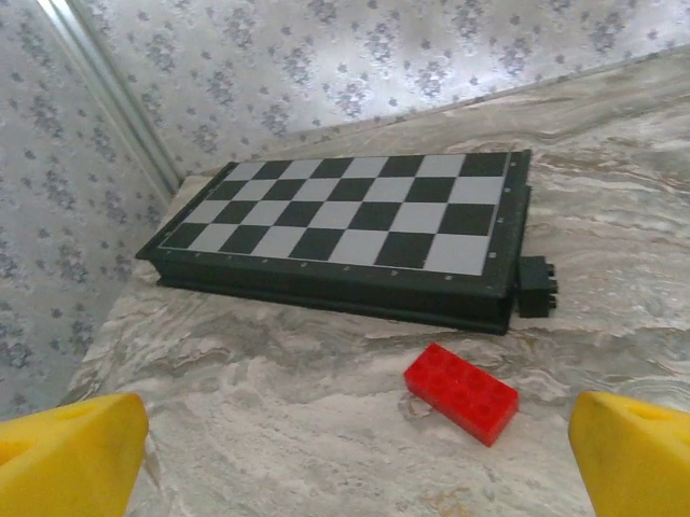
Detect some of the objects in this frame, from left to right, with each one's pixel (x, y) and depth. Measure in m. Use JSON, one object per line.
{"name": "folded chessboard", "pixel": [432, 239], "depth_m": 0.327}
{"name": "red toy brick", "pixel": [475, 401], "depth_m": 0.245}
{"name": "black toy brick", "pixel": [538, 289], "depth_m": 0.283}

